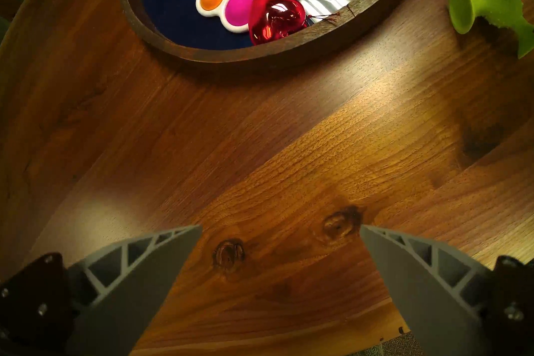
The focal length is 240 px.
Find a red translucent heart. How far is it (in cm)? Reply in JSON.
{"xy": [276, 17], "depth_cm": 23.6}
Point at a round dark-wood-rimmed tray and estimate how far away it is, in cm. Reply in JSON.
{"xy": [334, 32], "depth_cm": 21.5}
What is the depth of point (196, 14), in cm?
28.9
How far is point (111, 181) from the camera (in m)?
0.35
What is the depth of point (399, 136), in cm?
24.2
